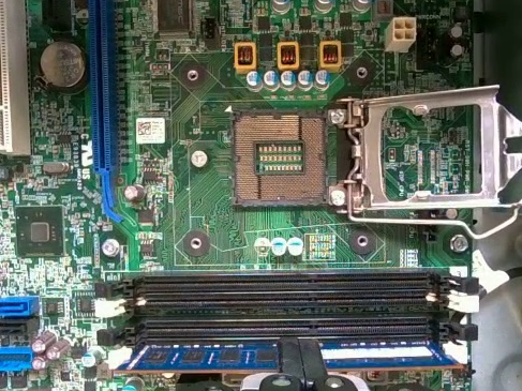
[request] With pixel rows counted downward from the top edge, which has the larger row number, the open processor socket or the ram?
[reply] The ram.
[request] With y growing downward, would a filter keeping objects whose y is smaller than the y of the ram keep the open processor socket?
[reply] Yes.
